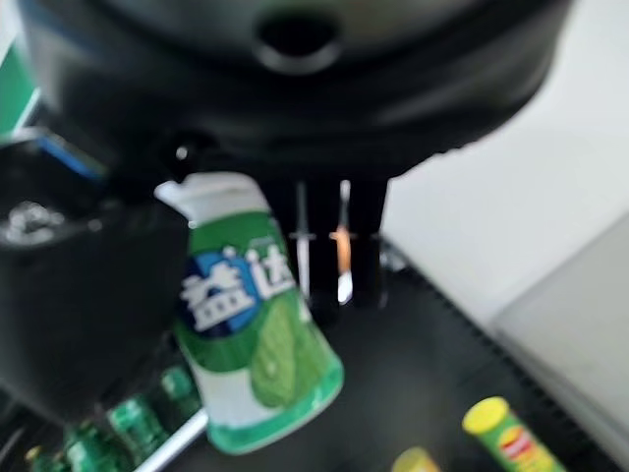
the point at column 586, row 214 distance from lens: 529 millimeters
less depth (the point at column 119, row 288 vs the point at column 394, row 378): The point at column 119, row 288
deeper object, the point at column 494, row 439 vs the point at column 590, row 57: The point at column 590, row 57
viewer distance to the point at column 506, row 179: 570 millimeters
